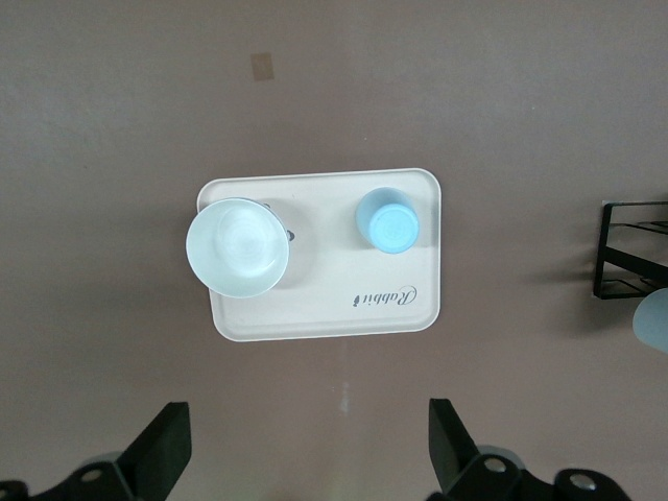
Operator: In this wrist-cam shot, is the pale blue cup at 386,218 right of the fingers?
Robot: yes
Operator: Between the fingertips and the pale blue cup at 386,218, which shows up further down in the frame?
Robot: the fingertips
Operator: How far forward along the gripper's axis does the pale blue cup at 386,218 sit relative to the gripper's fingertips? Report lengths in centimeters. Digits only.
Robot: 27.7
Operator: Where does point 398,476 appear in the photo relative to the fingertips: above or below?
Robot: below
